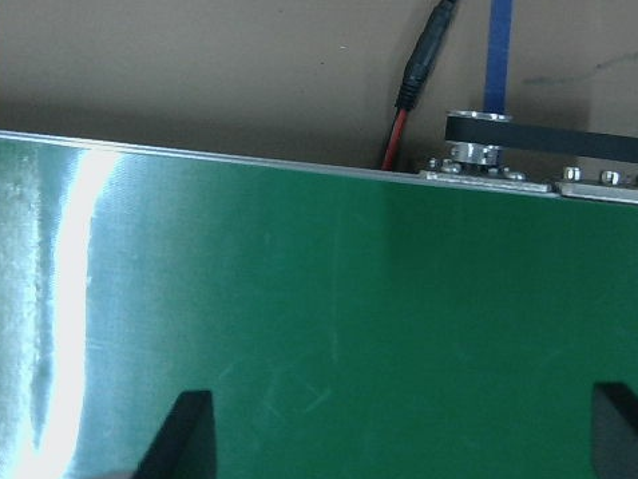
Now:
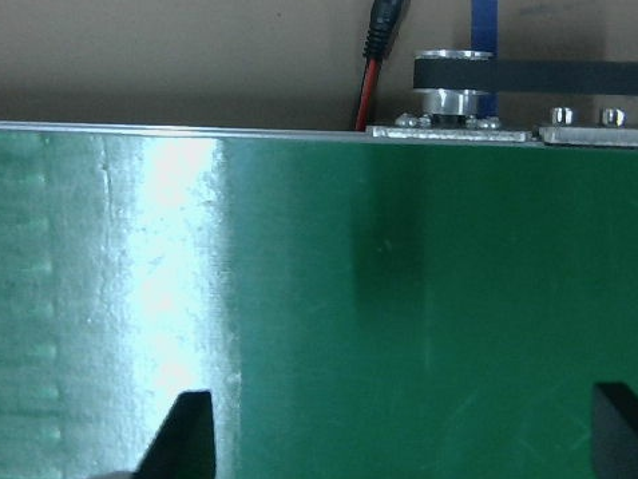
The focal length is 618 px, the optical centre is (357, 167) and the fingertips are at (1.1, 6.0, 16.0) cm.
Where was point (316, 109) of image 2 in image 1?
[351, 145]
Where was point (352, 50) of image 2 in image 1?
[384, 99]
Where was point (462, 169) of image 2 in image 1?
[495, 210]
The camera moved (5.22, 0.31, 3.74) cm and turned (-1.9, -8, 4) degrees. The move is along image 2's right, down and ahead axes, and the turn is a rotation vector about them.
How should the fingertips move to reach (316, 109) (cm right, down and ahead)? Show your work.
Match in image 1: (351, 145)
Lens distortion: small
Without the rotation = (351, 145) rotated by (1.9, 8, -4) degrees = (435, 122)
Disparity in x = 435 − 316 = 119 px
Pixels from centre = 435 − 357 = 78 px
Depth = (focal length × move right − pixels from centre × move ahead) / disparity = (618 × 5.22 − 78 × 3.74) / 119 = (3225.96 − 291.72) / 119 = 2934.24 / 119 = 24.7 cm
Right of the camera = (x − centre x) × depth / focal length = (316 − 357) × 24.7 / 618 = -1.6 cm
Down from the camera = (y − centre y) × depth / focal length = (109 − 167) × 24.7 / 618 = -2.3 cm
Offset = (right, down, depth) − fingertips = (-1.6, -2.3, 24.7) − (1.1, 6.0, 16.0) = (-2.7, -8.3, 8.7) cm
Between the fingers? no
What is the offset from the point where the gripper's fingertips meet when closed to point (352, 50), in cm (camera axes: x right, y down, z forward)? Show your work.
Match in image 1: (384, 99)
Lens distortion: small
Without the rotation = (384, 99) rotated by (1.9, 8, -4) degrees = (466, 72)
Disparity in x = 466 − 352 = 114 px
Pixels from centre = 466 − 357 = 109 px
Depth = (focal length × move right − pixels from centre × move ahead) / disparity = (618 × 5.22 − 109 × 3.74) / 114 = (3225.96 − 407.66) / 114 = 2818.3 / 114 = 24.7 cm
Right of the camera = (x − centre x) × depth / focal length = (352 − 357) × 24.7 / 618 = -0.2 cm
Down from the camera = (y − centre y) × depth / focal length = (50 − 167) × 24.7 / 618 = -4.7 cm
Offset = (right, down, depth) − fingertips = (-0.2, -4.7, 24.7) − (1.1, 6.0, 16.0) = (-1.3, -10.7, 8.7) cm
Between the fingers? no
